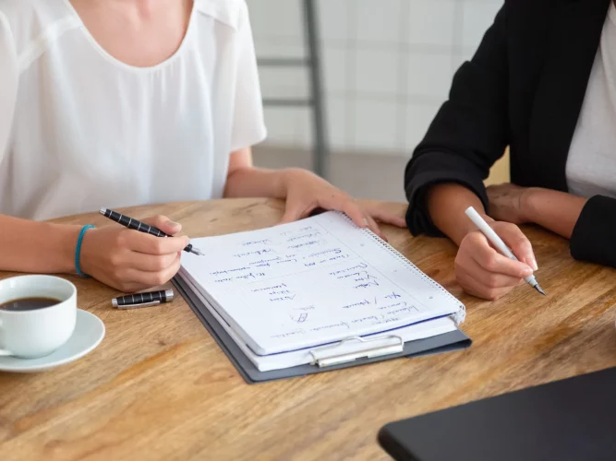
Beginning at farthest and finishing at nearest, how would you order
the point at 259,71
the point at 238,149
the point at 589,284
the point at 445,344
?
1. the point at 259,71
2. the point at 238,149
3. the point at 589,284
4. the point at 445,344

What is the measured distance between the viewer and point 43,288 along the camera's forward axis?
101 cm

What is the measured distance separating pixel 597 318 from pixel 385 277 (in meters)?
0.28

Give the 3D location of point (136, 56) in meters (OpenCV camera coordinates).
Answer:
(-0.31, -0.31, 1.53)

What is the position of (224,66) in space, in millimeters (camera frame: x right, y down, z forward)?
(-159, -313, 1639)

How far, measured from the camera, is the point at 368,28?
151 inches

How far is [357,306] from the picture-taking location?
1.07 m

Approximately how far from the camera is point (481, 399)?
837 mm

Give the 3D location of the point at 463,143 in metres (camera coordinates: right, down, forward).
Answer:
(0.27, -0.15, 1.52)

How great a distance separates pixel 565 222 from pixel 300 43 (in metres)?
2.73

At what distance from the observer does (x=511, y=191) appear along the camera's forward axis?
1.47 metres

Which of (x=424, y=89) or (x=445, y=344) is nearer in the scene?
(x=445, y=344)

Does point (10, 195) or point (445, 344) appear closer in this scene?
point (445, 344)

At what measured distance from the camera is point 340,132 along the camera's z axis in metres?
4.06

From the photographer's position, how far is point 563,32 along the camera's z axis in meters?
1.50

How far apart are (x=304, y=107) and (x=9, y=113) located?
272 centimetres

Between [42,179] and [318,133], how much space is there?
1916mm

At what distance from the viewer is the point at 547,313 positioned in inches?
43.6

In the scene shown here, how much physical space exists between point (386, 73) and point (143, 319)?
3.00m

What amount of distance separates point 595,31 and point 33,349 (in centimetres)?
106

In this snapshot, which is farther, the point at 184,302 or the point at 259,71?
the point at 259,71

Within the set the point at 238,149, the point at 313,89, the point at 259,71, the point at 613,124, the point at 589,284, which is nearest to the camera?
the point at 589,284

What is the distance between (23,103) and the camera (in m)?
1.47
